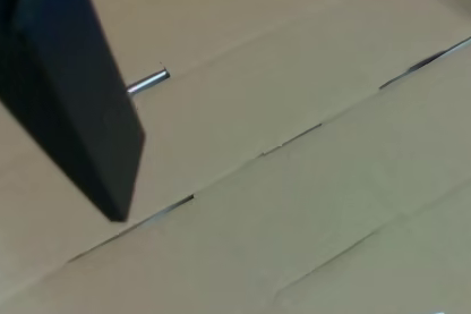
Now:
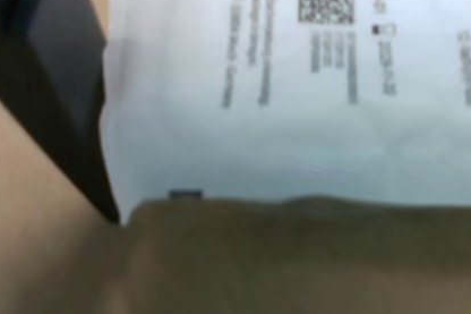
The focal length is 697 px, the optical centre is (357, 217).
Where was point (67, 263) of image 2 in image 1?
out of view
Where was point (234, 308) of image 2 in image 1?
out of view
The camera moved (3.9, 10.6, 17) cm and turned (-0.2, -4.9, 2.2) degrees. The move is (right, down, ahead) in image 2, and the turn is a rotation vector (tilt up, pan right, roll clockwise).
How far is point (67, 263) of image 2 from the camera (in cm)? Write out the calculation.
Same point in image 1: out of view, so can't triangulate
Depth ≈ 11.5 cm
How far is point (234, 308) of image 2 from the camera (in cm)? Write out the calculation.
Same point in image 1: out of view, so can't triangulate
Depth ≈ 11.0 cm
